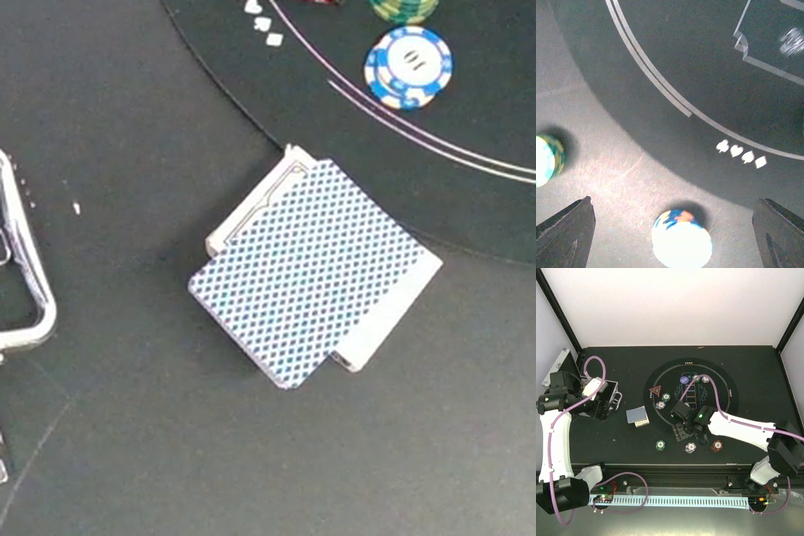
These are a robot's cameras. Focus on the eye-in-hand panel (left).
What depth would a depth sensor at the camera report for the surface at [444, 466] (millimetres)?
326 mm
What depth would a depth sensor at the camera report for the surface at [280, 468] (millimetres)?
318 mm
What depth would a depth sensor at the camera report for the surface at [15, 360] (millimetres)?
318 mm
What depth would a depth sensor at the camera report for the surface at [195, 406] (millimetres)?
321 mm
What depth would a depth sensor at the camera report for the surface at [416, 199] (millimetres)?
355 mm
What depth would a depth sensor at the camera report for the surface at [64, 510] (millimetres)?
305 mm
